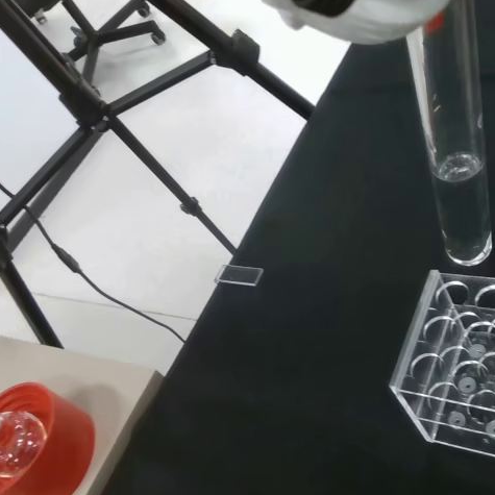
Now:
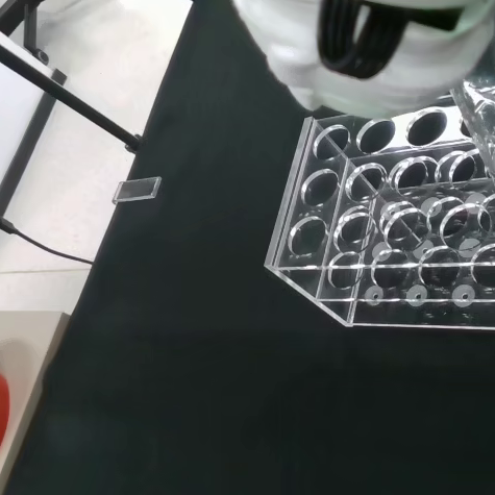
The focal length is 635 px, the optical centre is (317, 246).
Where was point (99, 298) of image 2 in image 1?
[194, 366]
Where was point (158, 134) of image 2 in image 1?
[263, 233]
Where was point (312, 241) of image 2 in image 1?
[424, 371]
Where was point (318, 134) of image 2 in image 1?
[440, 286]
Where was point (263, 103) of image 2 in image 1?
[364, 227]
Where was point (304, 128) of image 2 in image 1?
[430, 278]
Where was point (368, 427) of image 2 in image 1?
out of view
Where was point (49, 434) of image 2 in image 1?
[136, 480]
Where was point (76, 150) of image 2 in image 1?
[112, 188]
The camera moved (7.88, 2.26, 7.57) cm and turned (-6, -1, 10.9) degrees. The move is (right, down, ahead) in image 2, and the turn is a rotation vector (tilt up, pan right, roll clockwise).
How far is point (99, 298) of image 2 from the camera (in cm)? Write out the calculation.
Same point in image 1: (194, 366)
Lens distortion: small
Without the rotation = (194, 366) rotated by (6, 1, -10.9) degrees = (225, 318)
Shift in x = 225 - 99 = 126 px
Pixels from centre = 225 - 317 = -92 px
Depth = (focal length × move right - pixels from centre × move ahead) / shift = (635 × 7.88 - (-92) × 7.57) / 126 = (5003.8 - (-696.44)) / 126 = 5700.24 / 126 = 45.2 cm
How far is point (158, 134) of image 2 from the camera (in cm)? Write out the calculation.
Same point in image 1: (263, 233)
Lens distortion: small
Without the rotation = (263, 233) rotated by (6, 1, -10.9) degrees = (266, 176)
Shift in x = 266 - 158 = 108 px
Pixels from centre = 266 - 317 = -51 px
Depth = (focal length × move right - pixels from centre × move ahead) / shift = (635 × 7.88 - (-51) × 7.57) / 108 = (5003.8 - (-386.07)) / 108 = 5389.87 / 108 = 49.9 cm
